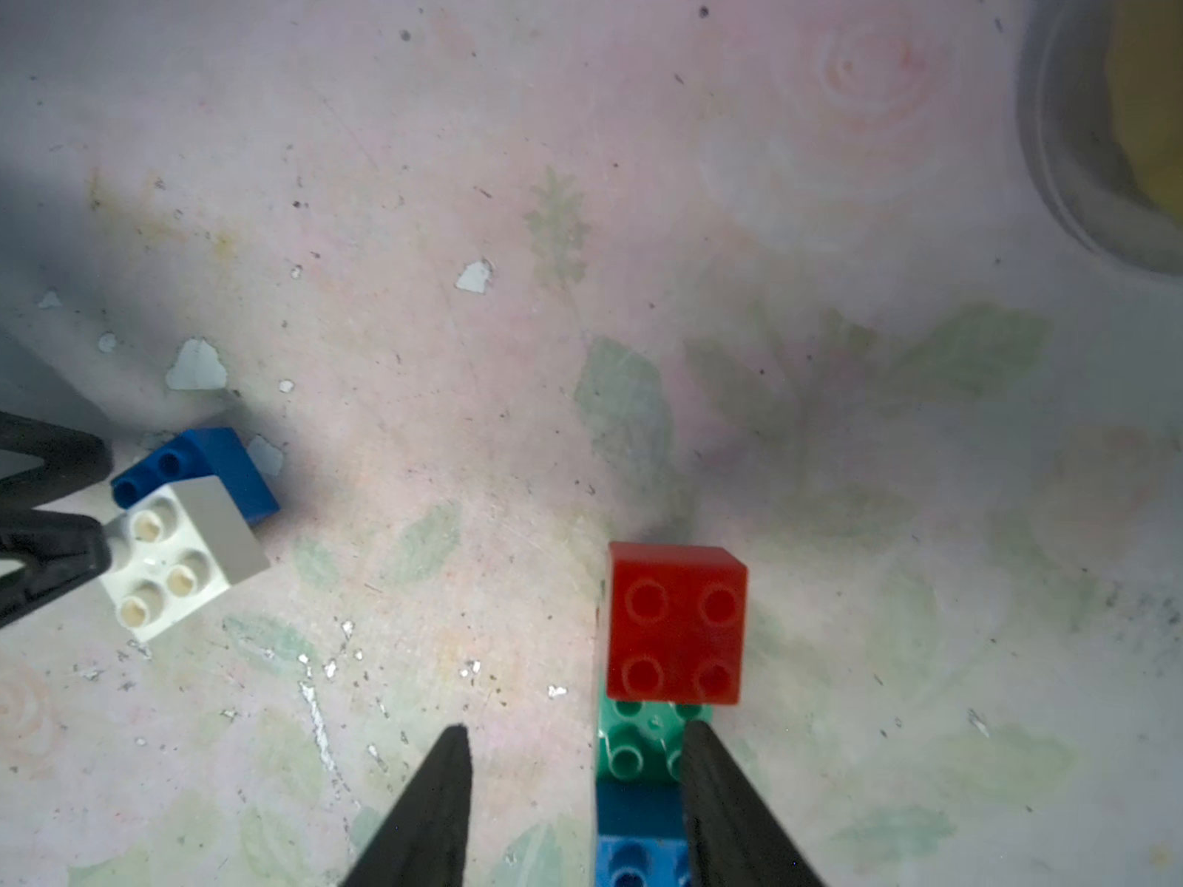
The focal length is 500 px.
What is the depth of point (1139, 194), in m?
0.162
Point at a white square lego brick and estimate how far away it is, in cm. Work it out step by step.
Location: (185, 549)
Edges: (139, 501), (203, 604)
Span in pixels = sqrt((203 - 139)^2 + (604 - 501)^2) = 121 px
Real span ≈ 3.2 cm
Depth = focal length * real span / span in pixels = 500 * 3.2 / 121 = 13.2 cm
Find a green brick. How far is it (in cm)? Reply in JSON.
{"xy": [639, 728], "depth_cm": 13.8}
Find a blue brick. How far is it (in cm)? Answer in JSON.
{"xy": [205, 451], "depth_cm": 15.8}
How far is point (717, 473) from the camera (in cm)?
17.3
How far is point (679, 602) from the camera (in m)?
0.116
